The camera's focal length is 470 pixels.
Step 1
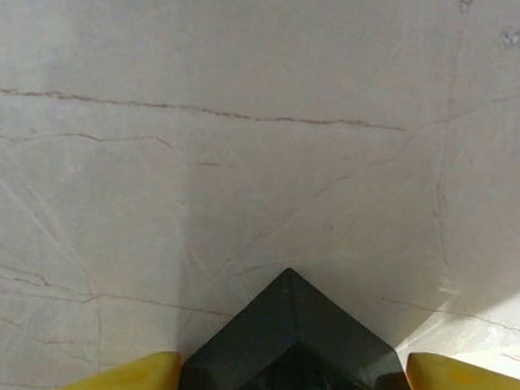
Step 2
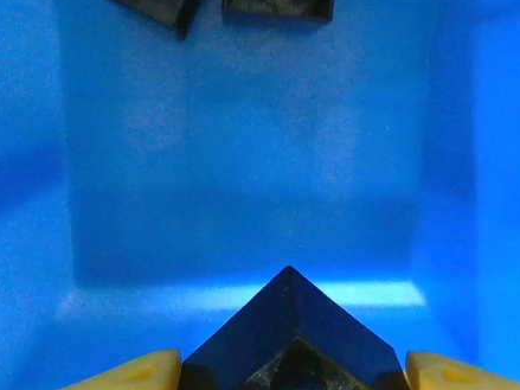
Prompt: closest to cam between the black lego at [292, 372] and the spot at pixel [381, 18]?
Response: The black lego at [292, 372]

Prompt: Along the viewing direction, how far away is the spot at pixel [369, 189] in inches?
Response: 6.7 inches

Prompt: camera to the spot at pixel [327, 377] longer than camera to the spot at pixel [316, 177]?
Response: No

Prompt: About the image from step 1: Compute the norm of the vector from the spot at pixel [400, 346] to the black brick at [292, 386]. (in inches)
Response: 1.4 inches

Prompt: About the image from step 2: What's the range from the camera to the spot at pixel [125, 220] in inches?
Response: 6.5 inches

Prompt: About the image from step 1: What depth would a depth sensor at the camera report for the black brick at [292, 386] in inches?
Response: 2.8 inches

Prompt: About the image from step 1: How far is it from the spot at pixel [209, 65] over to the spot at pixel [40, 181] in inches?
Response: 1.3 inches

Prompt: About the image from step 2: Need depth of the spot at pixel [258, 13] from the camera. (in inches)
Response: 5.4 inches

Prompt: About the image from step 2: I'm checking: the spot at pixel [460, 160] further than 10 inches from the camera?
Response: No

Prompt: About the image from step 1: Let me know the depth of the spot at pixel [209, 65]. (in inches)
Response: 2.8 inches

